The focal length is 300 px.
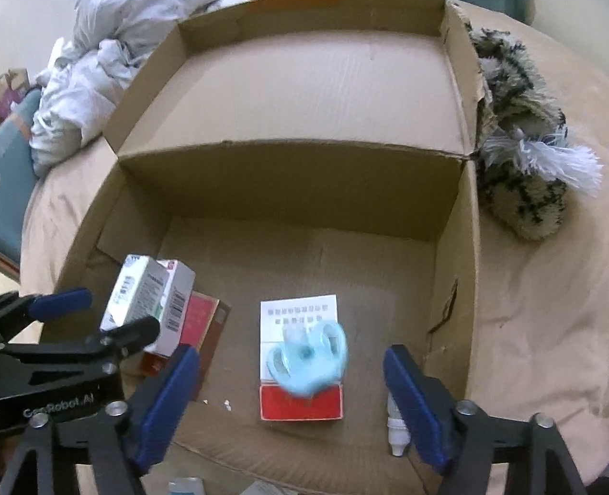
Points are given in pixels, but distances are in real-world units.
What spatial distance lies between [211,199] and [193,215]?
0.045 meters

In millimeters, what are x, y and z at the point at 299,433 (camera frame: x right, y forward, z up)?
(-2, 180, -133)

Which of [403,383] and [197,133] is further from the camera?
[197,133]

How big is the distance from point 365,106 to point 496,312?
0.574ft

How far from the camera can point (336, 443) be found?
171mm

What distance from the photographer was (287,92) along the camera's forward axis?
0.189 metres

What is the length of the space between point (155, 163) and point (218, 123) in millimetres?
64

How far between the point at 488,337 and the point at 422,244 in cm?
8.9

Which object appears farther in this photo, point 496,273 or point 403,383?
point 496,273

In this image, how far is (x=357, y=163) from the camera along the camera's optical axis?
0.557ft

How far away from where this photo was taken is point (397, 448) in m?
0.150

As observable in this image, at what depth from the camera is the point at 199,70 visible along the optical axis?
0.774 feet

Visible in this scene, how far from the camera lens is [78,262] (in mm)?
184

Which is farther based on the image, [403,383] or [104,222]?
[104,222]

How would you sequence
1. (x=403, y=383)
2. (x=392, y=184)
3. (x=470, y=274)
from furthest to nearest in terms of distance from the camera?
(x=392, y=184) → (x=470, y=274) → (x=403, y=383)

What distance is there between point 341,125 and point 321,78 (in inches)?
2.29

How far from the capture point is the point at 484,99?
12.3 centimetres

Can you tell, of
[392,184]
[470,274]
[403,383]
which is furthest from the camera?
[392,184]

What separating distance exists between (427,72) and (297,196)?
14.0 centimetres

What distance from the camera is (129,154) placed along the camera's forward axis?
0.204 m

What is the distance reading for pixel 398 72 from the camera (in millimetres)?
180

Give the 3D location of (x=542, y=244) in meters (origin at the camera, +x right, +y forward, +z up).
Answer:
(0.208, 0.192, 0.007)

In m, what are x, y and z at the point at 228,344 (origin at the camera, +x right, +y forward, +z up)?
(-0.061, 0.219, -0.077)
